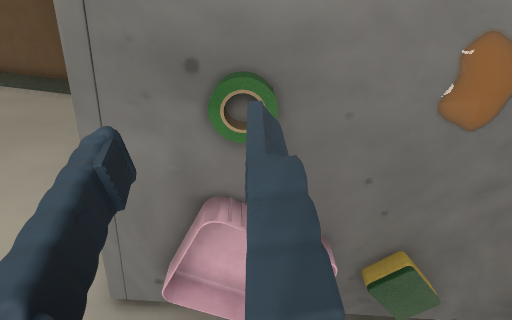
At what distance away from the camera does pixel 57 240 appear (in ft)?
0.349

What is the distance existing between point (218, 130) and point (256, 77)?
0.059m

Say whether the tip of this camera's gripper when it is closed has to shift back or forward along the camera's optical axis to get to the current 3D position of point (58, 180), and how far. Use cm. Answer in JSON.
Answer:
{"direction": "back", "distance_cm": 5.5}

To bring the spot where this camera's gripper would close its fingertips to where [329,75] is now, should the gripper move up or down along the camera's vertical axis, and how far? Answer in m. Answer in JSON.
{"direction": "up", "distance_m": 0.055}

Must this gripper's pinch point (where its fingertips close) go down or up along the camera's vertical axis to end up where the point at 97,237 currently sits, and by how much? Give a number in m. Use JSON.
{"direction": "down", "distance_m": 0.057}

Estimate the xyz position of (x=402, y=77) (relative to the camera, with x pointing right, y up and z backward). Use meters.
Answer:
(0.133, 0.075, -0.266)

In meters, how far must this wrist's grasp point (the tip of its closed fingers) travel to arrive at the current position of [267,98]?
0.071

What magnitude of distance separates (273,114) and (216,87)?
2.17 inches

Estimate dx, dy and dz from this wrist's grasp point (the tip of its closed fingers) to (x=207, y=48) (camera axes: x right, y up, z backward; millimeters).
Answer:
(-38, 74, -58)

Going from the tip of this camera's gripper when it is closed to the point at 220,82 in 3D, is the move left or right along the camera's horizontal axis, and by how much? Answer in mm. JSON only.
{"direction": "left", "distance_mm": 27}

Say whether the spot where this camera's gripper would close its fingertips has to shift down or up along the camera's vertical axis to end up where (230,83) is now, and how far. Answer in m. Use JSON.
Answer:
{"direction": "up", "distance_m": 0.043}

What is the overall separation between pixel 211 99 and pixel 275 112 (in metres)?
0.057

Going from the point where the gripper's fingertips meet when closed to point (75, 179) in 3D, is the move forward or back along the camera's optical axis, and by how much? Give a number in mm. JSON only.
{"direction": "back", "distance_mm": 56}

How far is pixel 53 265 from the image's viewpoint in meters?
0.100

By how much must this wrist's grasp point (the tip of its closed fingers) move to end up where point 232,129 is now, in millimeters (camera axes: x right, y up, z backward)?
(-18, 7, -77)

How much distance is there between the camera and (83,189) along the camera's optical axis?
133 millimetres

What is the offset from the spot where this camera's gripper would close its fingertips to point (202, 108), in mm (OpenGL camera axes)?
(-47, 28, -86)

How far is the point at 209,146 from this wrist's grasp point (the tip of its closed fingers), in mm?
116

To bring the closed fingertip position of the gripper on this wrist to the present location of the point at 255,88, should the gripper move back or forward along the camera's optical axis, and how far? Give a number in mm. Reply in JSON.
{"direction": "forward", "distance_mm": 57}

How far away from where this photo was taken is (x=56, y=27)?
1.057 metres
